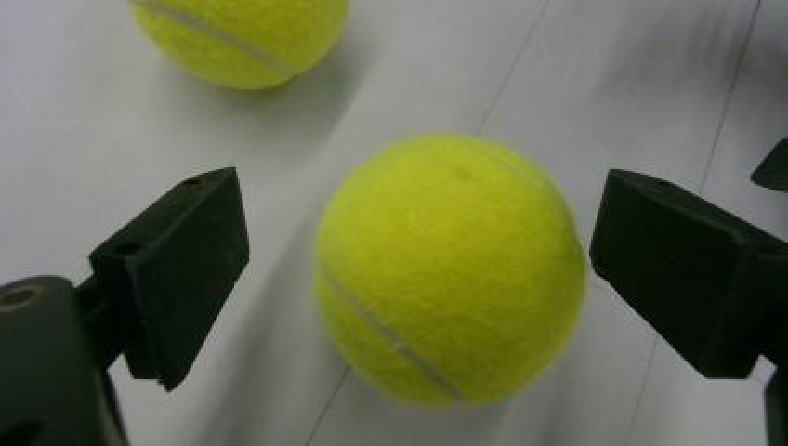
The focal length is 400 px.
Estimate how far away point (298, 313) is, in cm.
12.7
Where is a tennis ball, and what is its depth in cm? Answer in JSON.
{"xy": [450, 262], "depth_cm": 7.6}
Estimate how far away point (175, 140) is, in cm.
13.8
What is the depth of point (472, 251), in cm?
7.6
